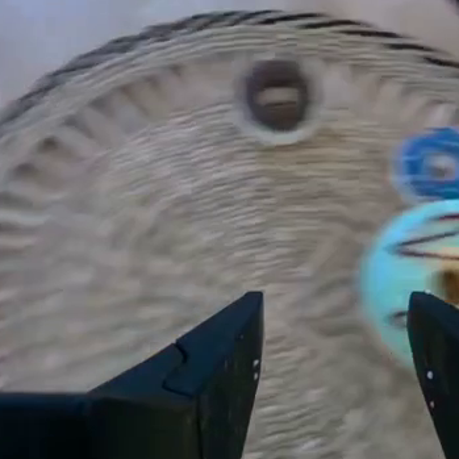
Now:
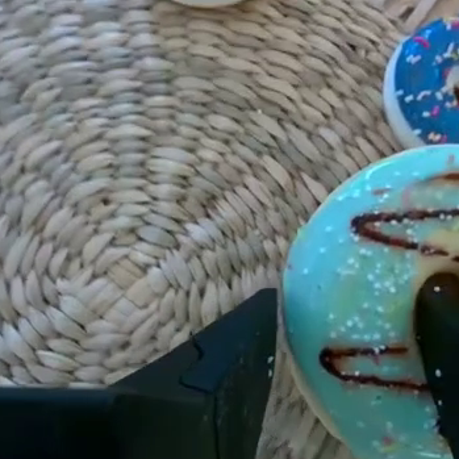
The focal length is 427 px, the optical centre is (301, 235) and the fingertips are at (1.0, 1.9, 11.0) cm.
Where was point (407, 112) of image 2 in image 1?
[410, 185]
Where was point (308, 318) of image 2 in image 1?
[376, 301]
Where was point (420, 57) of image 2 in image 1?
[412, 156]
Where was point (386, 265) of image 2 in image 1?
[413, 267]
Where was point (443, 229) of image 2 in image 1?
[442, 244]
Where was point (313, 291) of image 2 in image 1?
[377, 286]
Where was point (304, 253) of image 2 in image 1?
[369, 268]
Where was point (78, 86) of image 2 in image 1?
[223, 200]
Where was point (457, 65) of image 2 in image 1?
[434, 157]
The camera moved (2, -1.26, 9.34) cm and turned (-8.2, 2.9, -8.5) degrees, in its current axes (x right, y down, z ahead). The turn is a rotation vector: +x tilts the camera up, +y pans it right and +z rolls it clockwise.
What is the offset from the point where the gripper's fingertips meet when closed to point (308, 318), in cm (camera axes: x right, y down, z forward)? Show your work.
Same point in image 1: (376, 301)
Lens distortion: small
With the camera's turn undone = (376, 301) rotated by (8.2, -2.9, 8.5) degrees = (347, 248)
Parallax in y = 248 − 318 = -70 px
Pixels from centre = 248 − 235 = 13 px
Depth = (focal length × move down − pixels from centre × move ahead) / parallax = (427 × (-1.26) − 13 × 9.34) / (-70) = (-538.02 − 121.42) / (-70) = -659.44 / (-70) = 9.4 cm
Right of the camera = (x − centre x) × depth / focal length = (308 − 301) × 9.4 / 427 = 0.2 cm
Down from the camera = (y − centre y) × depth / focal length = (318 − 235) × 9.4 / 427 = 1.8 cm
From the fingertips = (right, down, depth) − fingertips = (0.2, 1.8, 9.4) − (1.0, 1.9, 11.0) = (-0.8, -0.1, -1.6) cm
Would closing now pinch that exact spot? yes
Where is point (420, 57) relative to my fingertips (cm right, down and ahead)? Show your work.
Same point in image 1: (412, 156)
Lens distortion: small
With the camera's turn undone = (412, 156) rotated by (8.2, -2.9, 8.5) degrees = (408, 109)
Parallax in y = 109 − 57 = 52 px
Pixels from centre = 109 − 235 = -126 px
Depth = (focal length × move down − pixels from centre × move ahead) / parallax = (427 × (-1.26) − (-126) × 9.34) / 52 = (-538.02 − (-1176.84)) / 52 = 638.82 / 52 = 12.3 cm
Right of the camera = (x − centre x) × depth / focal length = (420 − 301) × 12.3 / 427 = 3.4 cm
Down from the camera = (y − centre y) × depth / focal length = (57 − 235) × 12.3 / 427 = -5.1 cm
From the fingertips = (right, down, depth) − fingertips = (3.4, -5.1, 12.3) − (1.0, 1.9, 11.0) = (2.4, -7.0, 1.3) cm
Would closing now pinch that exact spot? no
